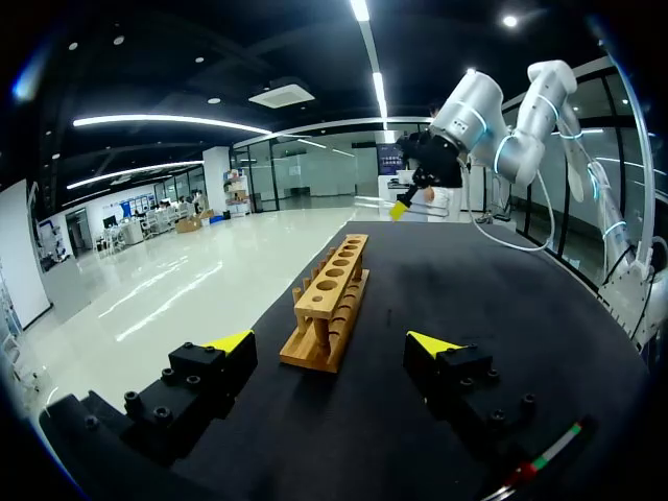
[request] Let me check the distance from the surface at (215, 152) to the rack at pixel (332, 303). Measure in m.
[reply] 6.992 m
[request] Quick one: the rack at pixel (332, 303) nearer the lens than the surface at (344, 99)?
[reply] yes
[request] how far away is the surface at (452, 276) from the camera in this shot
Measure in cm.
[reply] 40.9 cm
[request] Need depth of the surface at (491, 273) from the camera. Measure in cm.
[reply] 39.5 cm
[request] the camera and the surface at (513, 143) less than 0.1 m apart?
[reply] no
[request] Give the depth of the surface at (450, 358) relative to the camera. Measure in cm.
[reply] 6.6 cm
